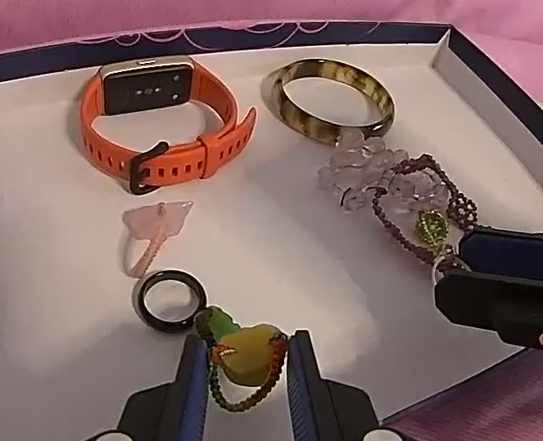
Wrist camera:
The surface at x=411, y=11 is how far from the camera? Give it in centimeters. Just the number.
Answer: 34.1
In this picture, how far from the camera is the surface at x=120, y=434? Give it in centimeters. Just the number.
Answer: 7.9
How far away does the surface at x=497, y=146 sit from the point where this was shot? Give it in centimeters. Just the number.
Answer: 25.6
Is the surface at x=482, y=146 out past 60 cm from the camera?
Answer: nope
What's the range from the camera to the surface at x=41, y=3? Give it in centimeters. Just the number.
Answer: 23.9
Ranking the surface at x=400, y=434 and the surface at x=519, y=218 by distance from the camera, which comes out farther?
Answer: surface at x=519, y=218
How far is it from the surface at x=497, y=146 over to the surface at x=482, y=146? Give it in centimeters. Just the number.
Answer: 1.1
